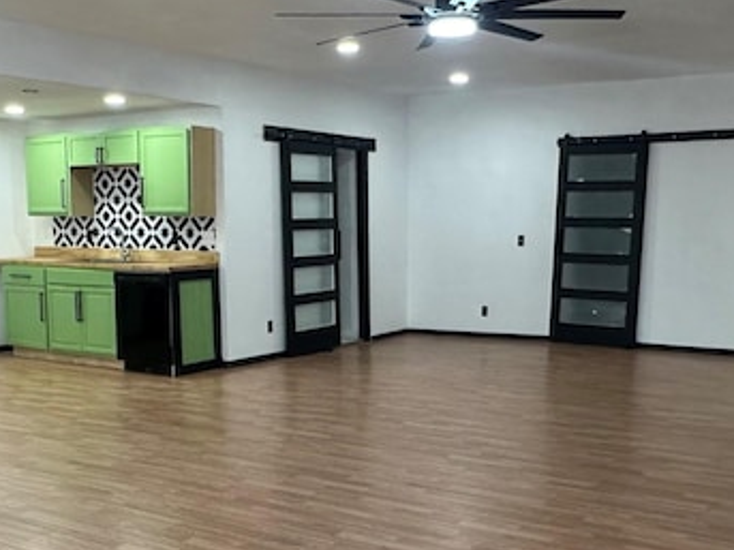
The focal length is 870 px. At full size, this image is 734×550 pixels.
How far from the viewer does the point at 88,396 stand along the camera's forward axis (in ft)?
21.4

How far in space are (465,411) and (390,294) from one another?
4008 millimetres

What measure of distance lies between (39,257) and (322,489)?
5.69m

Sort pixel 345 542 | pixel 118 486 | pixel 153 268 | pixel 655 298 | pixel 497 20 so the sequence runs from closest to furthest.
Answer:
pixel 345 542 → pixel 118 486 → pixel 497 20 → pixel 153 268 → pixel 655 298

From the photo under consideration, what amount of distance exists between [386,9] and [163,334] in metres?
3.29

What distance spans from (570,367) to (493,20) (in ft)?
12.7

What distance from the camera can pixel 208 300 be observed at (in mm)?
7630

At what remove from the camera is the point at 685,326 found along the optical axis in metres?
8.78

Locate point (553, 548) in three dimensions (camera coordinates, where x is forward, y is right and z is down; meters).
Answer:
(3.48, 0.76, 1.12)

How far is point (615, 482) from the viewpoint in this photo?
4.38 m

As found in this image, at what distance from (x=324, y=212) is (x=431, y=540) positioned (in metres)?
5.62

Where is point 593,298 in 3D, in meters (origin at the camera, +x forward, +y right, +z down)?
(9.19, 2.36, 0.26)

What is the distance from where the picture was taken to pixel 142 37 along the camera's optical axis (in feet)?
21.3

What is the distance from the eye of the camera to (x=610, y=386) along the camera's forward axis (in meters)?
6.96

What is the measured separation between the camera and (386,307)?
32.3ft

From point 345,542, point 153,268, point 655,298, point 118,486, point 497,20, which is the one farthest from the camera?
point 655,298

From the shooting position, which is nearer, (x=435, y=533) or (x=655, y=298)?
(x=435, y=533)

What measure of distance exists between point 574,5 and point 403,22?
42.2 inches

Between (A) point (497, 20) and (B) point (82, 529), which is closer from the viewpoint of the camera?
(B) point (82, 529)

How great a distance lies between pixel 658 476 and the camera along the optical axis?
14.8ft

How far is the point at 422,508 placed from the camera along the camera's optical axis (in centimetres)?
399

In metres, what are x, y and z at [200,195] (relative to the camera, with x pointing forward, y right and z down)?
(7.64, -1.46, -0.68)

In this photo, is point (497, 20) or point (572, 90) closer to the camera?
point (497, 20)
